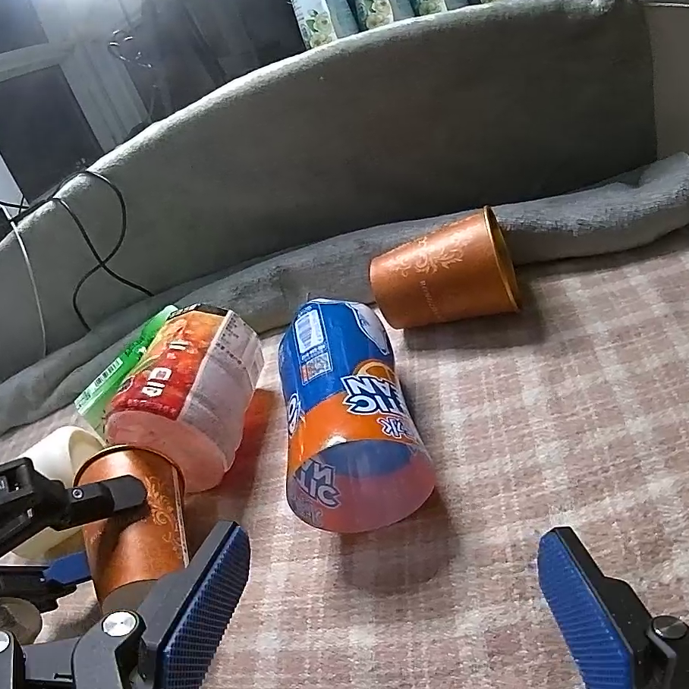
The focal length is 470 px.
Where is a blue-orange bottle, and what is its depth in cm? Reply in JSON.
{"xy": [350, 423], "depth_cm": 18.6}
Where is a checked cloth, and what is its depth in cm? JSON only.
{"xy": [615, 423], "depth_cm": 21.5}
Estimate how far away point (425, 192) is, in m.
0.345
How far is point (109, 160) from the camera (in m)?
0.316
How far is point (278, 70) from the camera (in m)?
0.277
